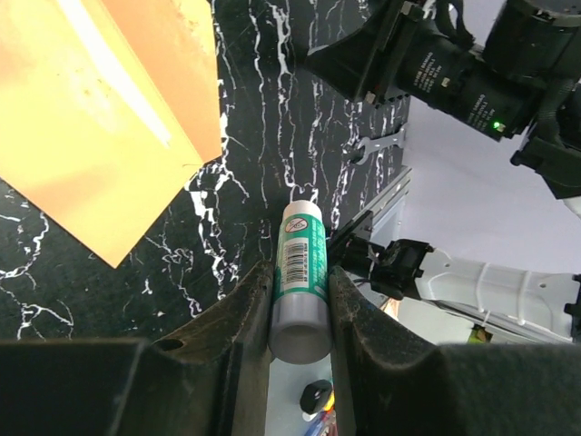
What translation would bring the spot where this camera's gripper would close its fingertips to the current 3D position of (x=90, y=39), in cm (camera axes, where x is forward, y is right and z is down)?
(8.3, -12.0, -12.3)

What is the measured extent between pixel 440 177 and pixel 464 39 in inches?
20.29

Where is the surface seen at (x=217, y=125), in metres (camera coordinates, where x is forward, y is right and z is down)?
(0.315, -0.058, -0.073)

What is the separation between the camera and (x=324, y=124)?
49.2 cm

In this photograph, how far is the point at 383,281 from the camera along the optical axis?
59.0 centimetres

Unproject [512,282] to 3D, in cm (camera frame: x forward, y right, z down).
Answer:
(48.2, 28.1, 8.1)

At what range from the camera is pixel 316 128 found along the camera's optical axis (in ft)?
1.578

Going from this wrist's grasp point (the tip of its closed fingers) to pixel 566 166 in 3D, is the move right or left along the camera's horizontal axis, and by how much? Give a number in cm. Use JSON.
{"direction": "right", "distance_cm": 20.6}

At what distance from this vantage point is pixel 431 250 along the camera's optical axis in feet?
1.867

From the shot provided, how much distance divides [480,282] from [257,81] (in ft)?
1.238

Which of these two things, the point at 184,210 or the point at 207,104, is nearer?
the point at 207,104

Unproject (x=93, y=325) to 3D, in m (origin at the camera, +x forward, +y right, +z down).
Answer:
(0.298, -0.148, 0.081)

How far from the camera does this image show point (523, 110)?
29.8 centimetres

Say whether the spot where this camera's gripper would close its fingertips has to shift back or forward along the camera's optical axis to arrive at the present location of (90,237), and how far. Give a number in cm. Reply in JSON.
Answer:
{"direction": "forward", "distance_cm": 12.2}

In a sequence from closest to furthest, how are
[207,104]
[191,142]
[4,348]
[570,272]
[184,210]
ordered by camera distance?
[4,348] < [207,104] < [191,142] < [184,210] < [570,272]

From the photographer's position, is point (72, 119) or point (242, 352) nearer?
point (242, 352)

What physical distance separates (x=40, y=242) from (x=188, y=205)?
0.119m

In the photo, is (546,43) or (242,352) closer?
(242,352)

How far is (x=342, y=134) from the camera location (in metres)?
0.542

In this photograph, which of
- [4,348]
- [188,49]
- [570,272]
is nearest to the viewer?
[4,348]

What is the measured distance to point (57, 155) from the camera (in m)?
0.237

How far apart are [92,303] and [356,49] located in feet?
1.005

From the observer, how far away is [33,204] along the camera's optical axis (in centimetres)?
23.7

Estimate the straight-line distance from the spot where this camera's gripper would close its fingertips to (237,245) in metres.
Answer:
0.275

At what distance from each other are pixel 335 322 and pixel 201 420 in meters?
0.056

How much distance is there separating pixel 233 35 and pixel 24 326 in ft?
0.860

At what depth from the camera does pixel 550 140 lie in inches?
11.17
